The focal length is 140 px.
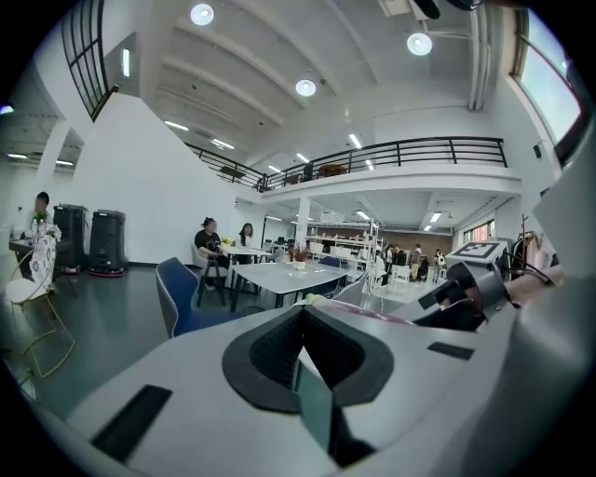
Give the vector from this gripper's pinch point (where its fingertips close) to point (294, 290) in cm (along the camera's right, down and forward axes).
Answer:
(-4.5, 24.9, 67.2)

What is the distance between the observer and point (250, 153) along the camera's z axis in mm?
7135

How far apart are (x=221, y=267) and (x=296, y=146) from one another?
655.9 cm

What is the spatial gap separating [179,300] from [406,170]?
377.1 centimetres

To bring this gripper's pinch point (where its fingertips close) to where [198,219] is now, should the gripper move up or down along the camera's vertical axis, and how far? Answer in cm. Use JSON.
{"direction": "up", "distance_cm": 48.1}

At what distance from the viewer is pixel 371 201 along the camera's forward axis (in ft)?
14.493

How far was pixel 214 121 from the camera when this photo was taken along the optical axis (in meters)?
4.909

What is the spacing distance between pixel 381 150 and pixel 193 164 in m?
4.727

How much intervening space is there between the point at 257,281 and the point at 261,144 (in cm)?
784.6

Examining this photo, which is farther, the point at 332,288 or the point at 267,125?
the point at 267,125

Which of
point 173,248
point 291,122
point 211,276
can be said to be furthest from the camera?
point 291,122

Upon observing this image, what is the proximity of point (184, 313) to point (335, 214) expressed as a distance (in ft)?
11.654

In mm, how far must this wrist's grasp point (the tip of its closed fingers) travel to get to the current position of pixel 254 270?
1063

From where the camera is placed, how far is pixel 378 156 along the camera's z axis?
9.927ft

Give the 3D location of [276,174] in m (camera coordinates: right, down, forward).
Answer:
(-1.077, -2.718, 5.743)

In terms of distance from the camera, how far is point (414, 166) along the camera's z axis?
2244mm

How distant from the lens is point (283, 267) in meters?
1.336

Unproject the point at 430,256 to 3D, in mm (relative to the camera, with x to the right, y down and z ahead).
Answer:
(5952, 877, 5126)

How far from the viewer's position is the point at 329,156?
392.3 cm

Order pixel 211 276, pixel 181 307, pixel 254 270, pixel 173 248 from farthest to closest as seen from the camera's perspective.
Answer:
pixel 173 248 > pixel 211 276 > pixel 254 270 > pixel 181 307

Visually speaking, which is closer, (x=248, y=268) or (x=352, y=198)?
(x=248, y=268)

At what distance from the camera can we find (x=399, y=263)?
15.446 ft

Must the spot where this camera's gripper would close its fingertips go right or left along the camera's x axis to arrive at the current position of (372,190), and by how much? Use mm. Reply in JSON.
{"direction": "right", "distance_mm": 1611}

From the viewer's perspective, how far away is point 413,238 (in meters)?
5.569

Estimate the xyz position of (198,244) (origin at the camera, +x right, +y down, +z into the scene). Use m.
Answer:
(-1.707, 0.116, 2.059)

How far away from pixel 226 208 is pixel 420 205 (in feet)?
19.058

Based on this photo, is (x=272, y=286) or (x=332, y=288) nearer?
(x=272, y=286)
